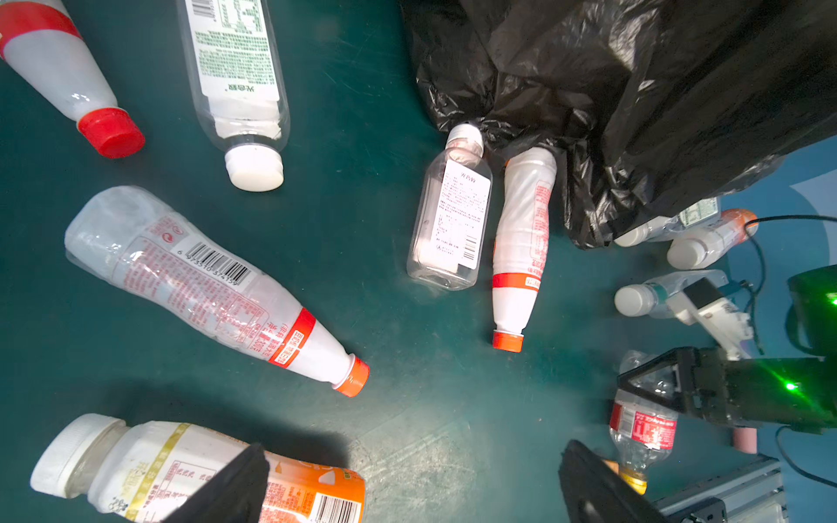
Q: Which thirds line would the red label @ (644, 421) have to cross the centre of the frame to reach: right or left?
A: Left.
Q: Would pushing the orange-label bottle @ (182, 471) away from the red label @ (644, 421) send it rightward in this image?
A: No.
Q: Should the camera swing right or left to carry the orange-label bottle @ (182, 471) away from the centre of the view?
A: Right.
